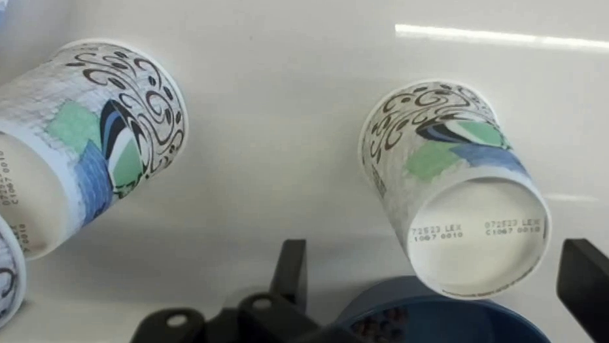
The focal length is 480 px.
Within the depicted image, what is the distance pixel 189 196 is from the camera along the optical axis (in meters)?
0.321

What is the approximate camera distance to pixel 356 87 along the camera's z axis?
283 millimetres

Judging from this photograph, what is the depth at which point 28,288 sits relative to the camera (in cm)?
35.9

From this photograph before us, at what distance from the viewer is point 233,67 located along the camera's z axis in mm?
284

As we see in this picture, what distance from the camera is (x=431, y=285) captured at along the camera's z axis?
0.200m

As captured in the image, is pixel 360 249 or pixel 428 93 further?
pixel 360 249

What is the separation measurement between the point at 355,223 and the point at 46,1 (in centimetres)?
21.8

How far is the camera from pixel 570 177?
297 mm

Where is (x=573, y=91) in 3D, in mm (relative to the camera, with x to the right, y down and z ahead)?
(160, -48, 275)

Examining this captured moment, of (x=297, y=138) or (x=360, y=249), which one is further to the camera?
(x=360, y=249)

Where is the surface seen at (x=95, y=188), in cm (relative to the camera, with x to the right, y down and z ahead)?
(-8.9, 0.7, 21.4)

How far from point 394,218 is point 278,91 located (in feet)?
0.375

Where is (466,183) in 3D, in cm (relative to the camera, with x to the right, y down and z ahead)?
(6.4, 0.5, 18.5)

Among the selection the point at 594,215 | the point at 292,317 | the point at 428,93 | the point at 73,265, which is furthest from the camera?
the point at 73,265

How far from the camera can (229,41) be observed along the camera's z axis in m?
0.278

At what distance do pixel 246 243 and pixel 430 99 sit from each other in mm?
159

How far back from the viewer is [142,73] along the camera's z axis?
0.901 ft

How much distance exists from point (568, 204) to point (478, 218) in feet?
0.499

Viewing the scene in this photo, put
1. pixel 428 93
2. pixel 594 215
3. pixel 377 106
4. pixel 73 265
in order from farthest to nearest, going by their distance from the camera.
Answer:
pixel 73 265
pixel 594 215
pixel 377 106
pixel 428 93

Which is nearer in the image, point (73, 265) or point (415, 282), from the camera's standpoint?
point (415, 282)

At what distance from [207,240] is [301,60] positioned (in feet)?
0.457

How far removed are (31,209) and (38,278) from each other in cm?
18.2

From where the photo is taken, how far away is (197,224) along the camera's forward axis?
32.9 cm
